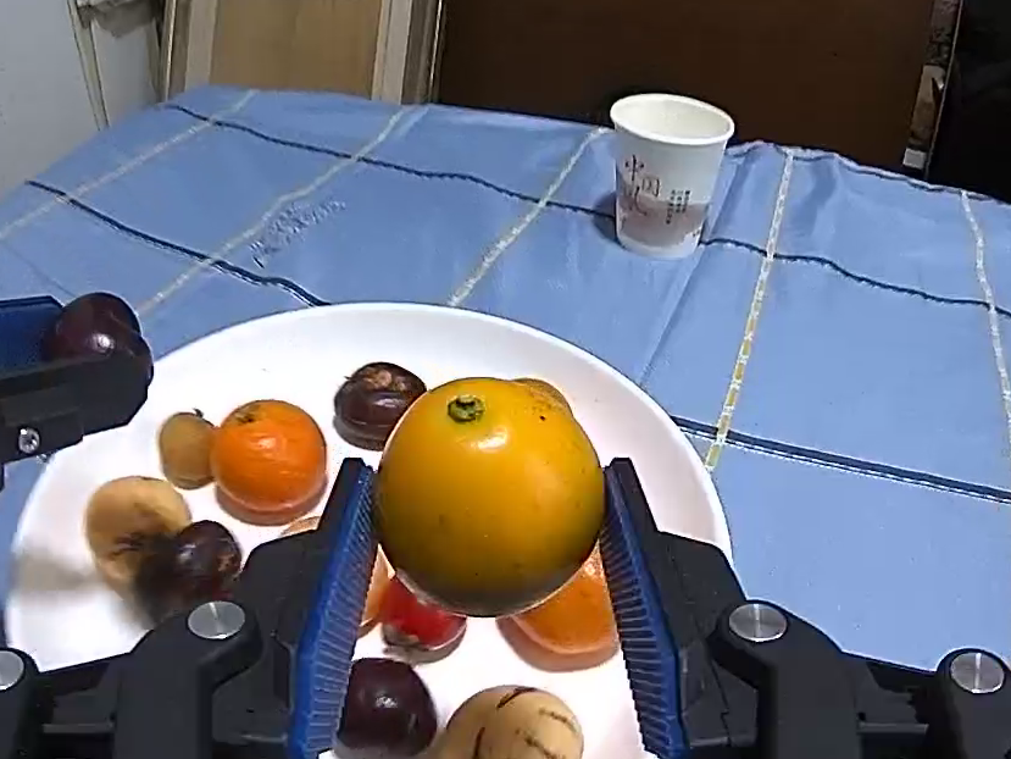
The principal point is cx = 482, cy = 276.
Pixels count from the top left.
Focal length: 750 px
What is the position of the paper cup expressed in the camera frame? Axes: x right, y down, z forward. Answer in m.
[0.100, -0.081, 0.400]
